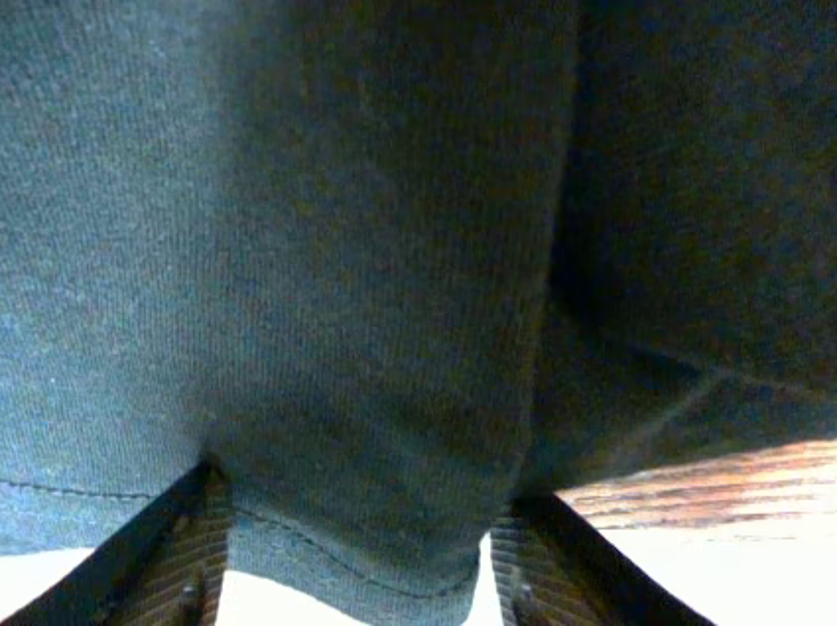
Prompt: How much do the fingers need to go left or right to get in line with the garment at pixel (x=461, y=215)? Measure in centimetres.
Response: Right 1.3 centimeters.

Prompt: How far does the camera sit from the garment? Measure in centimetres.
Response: Approx. 7.7 centimeters.

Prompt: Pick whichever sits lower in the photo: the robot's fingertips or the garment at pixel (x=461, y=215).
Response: The robot's fingertips.

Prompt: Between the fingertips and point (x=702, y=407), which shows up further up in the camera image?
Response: Point (x=702, y=407).

